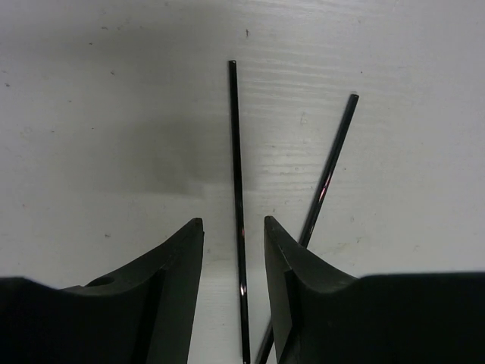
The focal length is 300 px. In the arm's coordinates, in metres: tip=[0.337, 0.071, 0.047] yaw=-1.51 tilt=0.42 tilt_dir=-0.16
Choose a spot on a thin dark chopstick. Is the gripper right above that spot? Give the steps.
Thin dark chopstick: at (233, 71)
Where the gripper would land: (230, 201)
Offset right in the image ≈ 0.002 m
Offset up in the image ≈ 0.069 m
Image right, in the arm's axes = (cos(yaw), sin(yaw)) = (cos(-1.51), sin(-1.51)) = (0.061, -0.998)
Image up, in the arm's axes = (-sin(yaw), cos(yaw)) = (0.998, 0.061)
Move = offset right * image right + offset up * image up = 0.002 * (0.061, -0.998) + 0.069 * (0.998, 0.061) = (0.069, 0.002) m
New position = tip + move = (0.337, 0.071) + (0.069, 0.002) = (0.406, 0.073) m
Length of the move = sqrt(0.069^2 + 0.002^2) = 0.069 m
Lined up (within 0.02 m)? 0.069 >= 0.02, so no
